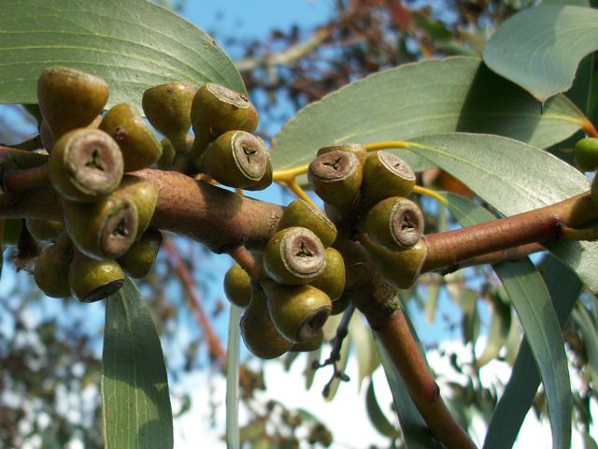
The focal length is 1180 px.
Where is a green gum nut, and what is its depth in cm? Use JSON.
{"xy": [102, 225], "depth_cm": 16.9}
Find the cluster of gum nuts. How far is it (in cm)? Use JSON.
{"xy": [114, 165], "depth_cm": 16.8}
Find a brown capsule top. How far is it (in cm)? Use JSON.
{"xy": [85, 165], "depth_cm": 16.5}
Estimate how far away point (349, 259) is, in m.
0.203
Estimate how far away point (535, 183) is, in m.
0.236
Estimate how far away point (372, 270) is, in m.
0.203
